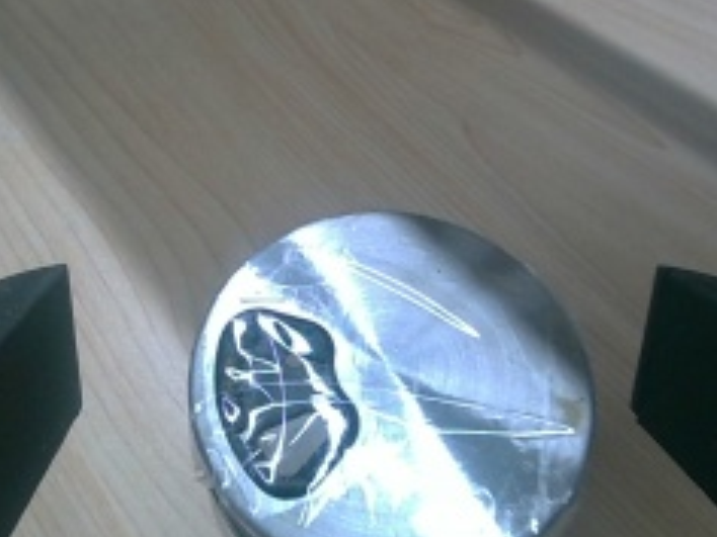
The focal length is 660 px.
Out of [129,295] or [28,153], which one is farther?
[28,153]

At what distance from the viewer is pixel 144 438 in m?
0.232

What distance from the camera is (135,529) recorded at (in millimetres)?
214

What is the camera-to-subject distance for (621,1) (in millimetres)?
359

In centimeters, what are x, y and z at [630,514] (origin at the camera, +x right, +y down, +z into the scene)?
(8.8, 8.0, 22.7)

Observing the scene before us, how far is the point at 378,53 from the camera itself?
348 millimetres

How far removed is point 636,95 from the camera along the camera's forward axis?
327mm

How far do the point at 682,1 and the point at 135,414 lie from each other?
13.34 inches

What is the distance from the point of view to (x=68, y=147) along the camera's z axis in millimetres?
306

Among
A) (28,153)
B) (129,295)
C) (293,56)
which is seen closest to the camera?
(129,295)

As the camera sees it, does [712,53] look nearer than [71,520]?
No

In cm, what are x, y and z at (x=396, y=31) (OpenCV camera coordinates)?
(2.0, -12.9, 35.8)

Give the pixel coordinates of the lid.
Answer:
[390, 392]

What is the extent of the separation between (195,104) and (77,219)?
0.085 metres

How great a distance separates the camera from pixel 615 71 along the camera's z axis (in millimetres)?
335

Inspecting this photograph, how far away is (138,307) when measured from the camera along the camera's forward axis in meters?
0.260

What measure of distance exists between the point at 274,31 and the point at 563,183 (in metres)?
0.173

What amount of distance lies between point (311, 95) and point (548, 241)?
13.5 centimetres
